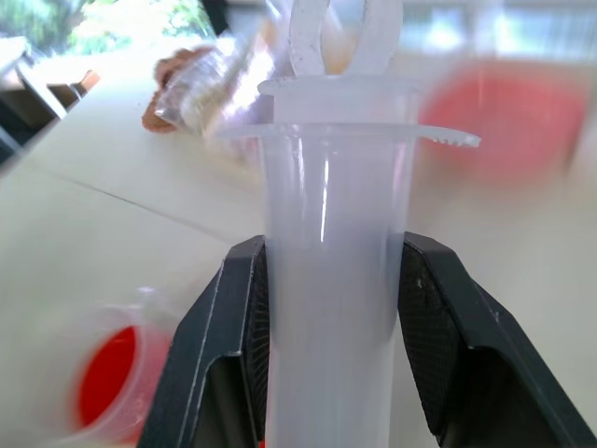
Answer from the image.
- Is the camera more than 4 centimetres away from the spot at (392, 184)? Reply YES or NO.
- YES
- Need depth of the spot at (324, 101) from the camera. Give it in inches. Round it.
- 3 inches
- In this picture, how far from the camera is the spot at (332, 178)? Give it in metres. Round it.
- 0.08 metres
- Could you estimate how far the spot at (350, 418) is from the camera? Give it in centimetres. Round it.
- 9 centimetres
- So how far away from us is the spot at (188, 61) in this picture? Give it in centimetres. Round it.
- 55 centimetres
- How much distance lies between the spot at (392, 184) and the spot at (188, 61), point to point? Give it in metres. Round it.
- 0.55 metres
